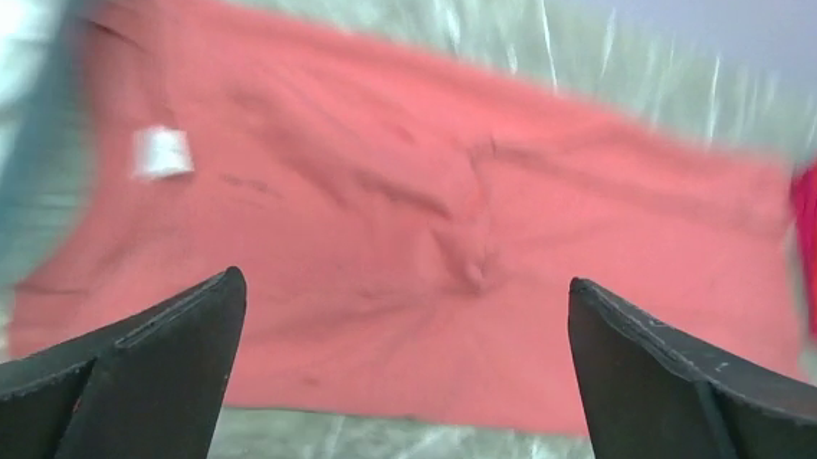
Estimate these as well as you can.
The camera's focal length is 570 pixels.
Operator: If the gripper moved a little to the right in this view, would it get closer to the white label at x=161, y=148?
a. yes
b. no
Robot: b. no
Operator: To bring the white label at x=161, y=148 within the gripper's grasp, should the gripper travel toward the camera image's right side?
a. no
b. yes
Robot: a. no
